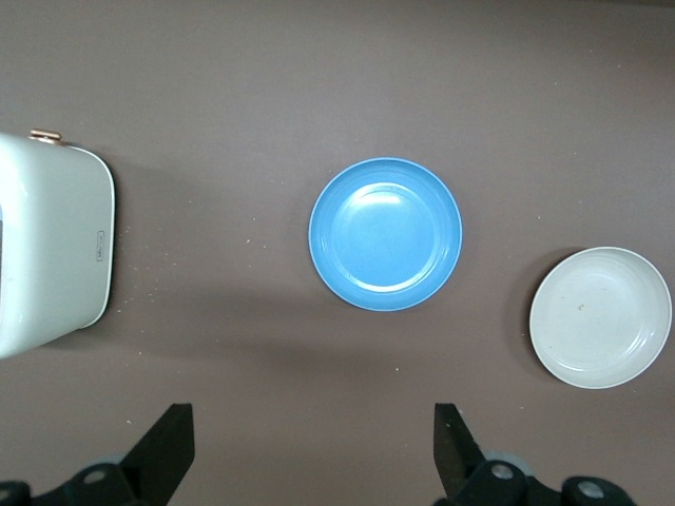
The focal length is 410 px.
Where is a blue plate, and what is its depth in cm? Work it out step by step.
Pixel: (385, 224)
Endpoints: (309, 234), (461, 234)
Span in pixels = 461 - 309 = 152 px
True span ≈ 19.8 cm
Distance = focal length · true span / span in pixels = 410 · 19.8 / 152 = 53.4 cm
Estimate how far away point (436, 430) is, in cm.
14.4
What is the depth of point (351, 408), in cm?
57.4
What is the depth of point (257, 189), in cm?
53.6
